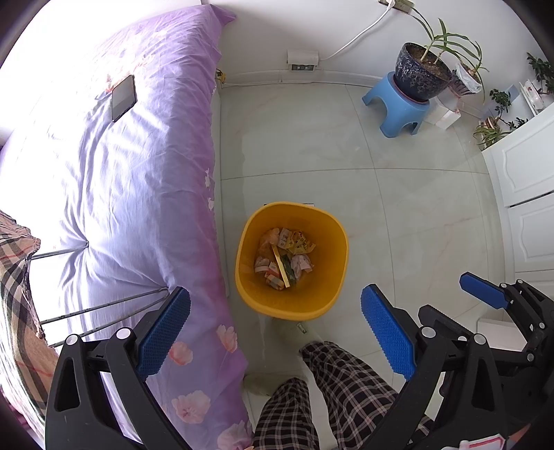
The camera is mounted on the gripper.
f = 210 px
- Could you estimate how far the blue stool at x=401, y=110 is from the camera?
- The blue stool at x=401, y=110 sits about 70.0 cm away.
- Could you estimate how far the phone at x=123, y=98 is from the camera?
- The phone at x=123, y=98 sits about 34.3 cm away.
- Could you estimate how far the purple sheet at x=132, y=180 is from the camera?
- The purple sheet at x=132, y=180 sits about 29.6 cm away.
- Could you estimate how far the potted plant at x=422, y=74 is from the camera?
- The potted plant at x=422, y=74 sits about 48.4 cm away.
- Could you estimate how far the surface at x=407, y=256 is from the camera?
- The surface at x=407, y=256 sits about 77.3 cm away.
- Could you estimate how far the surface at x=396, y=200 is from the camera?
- The surface at x=396, y=200 sits about 81.1 cm away.
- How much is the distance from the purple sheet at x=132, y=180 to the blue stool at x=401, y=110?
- 98.1 cm or so.
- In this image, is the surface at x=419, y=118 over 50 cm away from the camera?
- yes
